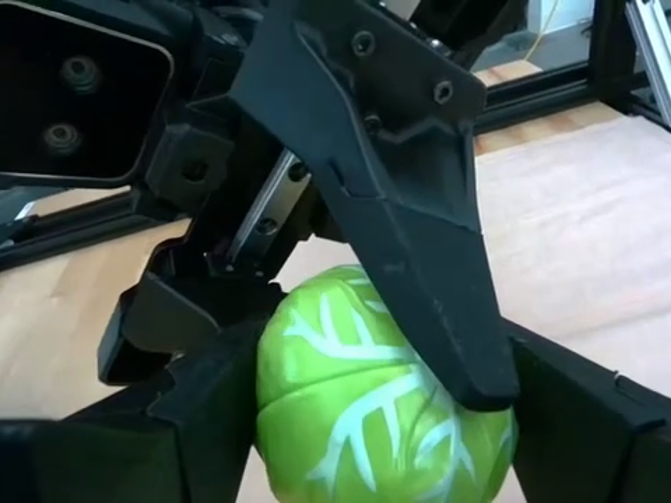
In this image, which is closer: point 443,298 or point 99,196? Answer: Point 443,298 is the nearer one.
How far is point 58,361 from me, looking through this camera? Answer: The camera is 14.5 inches from point 58,361.
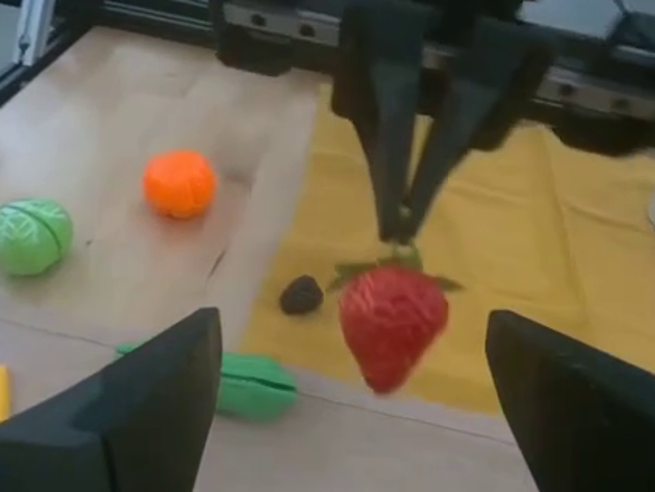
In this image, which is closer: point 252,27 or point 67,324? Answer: Point 252,27 is the nearer one.
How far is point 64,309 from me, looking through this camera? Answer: The camera is 11.6 inches from point 64,309.
